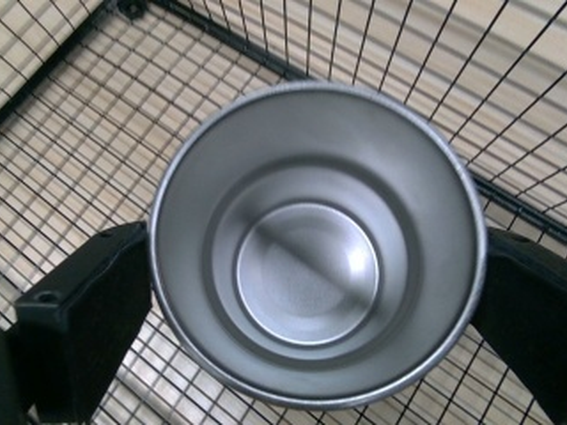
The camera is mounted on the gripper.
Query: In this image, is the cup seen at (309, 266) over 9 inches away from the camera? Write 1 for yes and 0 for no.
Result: 0
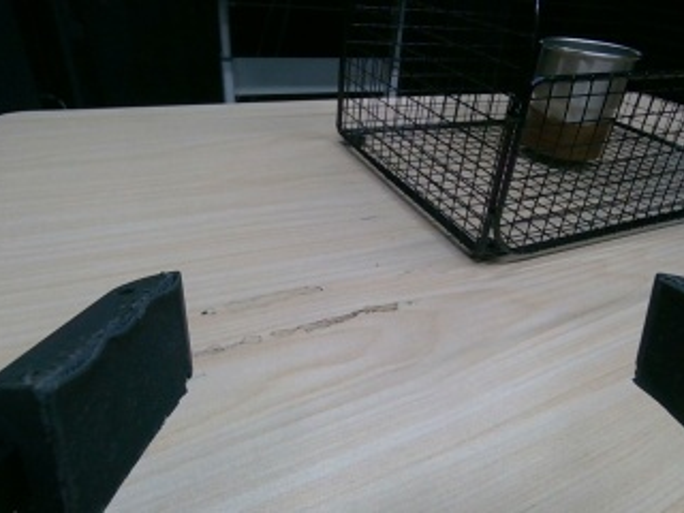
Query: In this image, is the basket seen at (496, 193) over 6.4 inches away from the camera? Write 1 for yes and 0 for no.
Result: 1
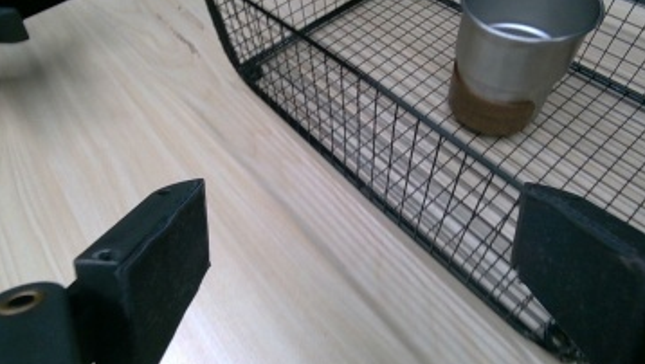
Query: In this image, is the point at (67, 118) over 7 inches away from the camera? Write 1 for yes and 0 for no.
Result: 1
